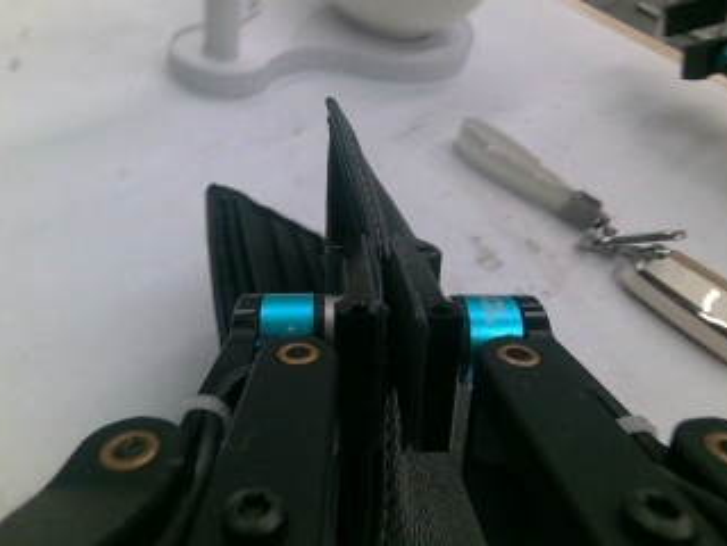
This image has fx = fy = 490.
What depth does the camera see the black wallet at (371, 228) at?
A. 7.2 inches
B. 4.5 inches
B
Depth of point (634, 101) from the viewer?
A. 16.3 inches
B. 7.8 inches
C. 71.2 inches
D. 34.0 inches
A
How far from the camera would you say point (471, 187) is?
A. 10.9 inches
B. 6.3 inches
A
